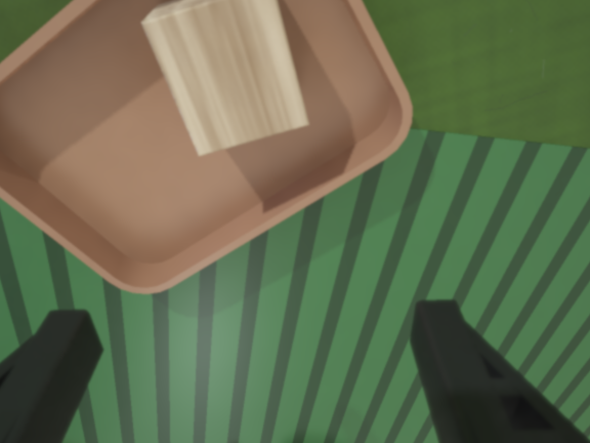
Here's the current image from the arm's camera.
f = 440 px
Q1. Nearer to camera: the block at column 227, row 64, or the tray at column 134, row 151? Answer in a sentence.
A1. In this photo, of the block at column 227, row 64 and the tray at column 134, row 151, the one closer to the camera is the block.

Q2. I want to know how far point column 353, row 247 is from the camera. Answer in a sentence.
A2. The camera sees point column 353, row 247 at a depth of 0.189 m.

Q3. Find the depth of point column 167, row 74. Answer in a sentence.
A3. Point column 167, row 74 lies at roughly 0.113 m from the camera.

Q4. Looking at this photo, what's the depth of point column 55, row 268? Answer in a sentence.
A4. Point column 55, row 268 appears at a camera distance of 0.180 m.

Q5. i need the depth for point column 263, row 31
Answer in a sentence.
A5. The depth of point column 263, row 31 is 0.109 m.

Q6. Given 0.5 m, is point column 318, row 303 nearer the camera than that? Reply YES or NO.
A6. YES

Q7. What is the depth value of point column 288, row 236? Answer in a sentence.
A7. The z-distance from the camera to point column 288, row 236 is 0.183 m.

